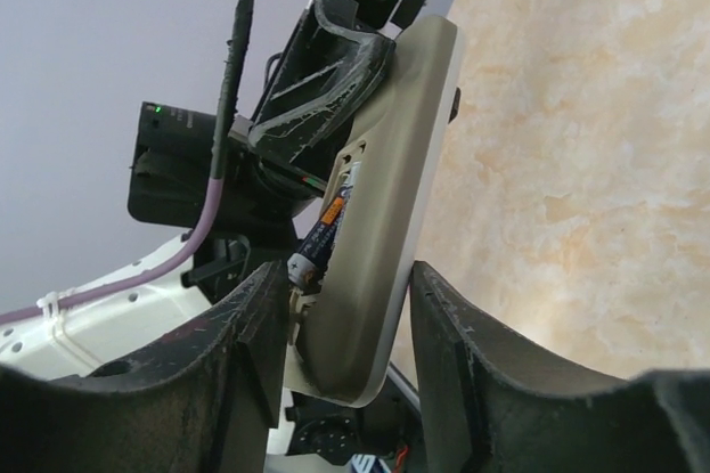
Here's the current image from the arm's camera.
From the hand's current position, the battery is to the left.
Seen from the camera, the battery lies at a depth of 154 millimeters.
